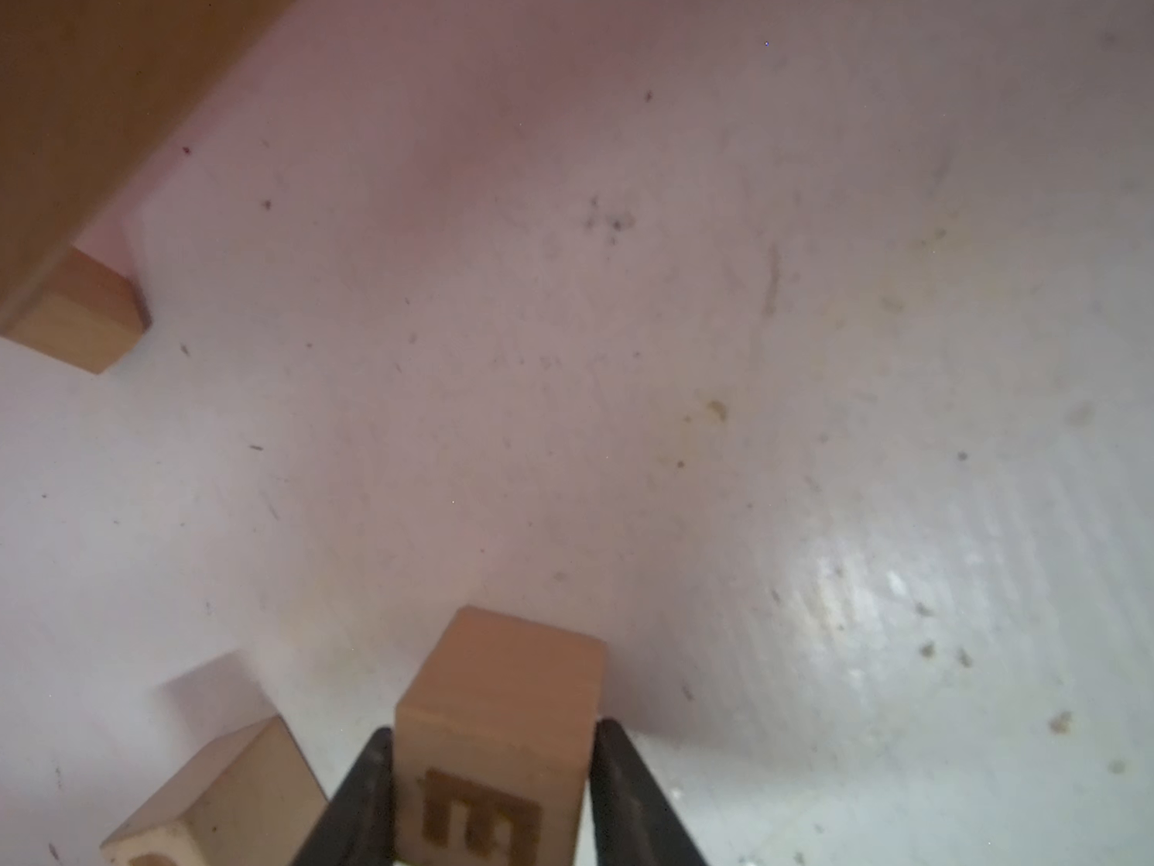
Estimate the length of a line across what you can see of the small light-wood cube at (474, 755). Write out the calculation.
Real span ≈ 3.0 cm
Edge pixels: (395, 743), (587, 774)
Span in pixels = √((587 - 395)² + (774 - 743)²) = 194 px
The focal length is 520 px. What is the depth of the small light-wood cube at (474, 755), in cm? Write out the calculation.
Depth = focal length × real span / span in pixels = 520 × 3.0 / 194 = 8.0 cm
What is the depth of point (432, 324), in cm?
9.8
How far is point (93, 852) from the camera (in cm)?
17.1
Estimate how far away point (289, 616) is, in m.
0.12
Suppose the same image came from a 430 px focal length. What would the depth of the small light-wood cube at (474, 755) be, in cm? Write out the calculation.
Depth = focal length × real span / span in pixels = 430 × 3.0 / 194 = 6.6 cm
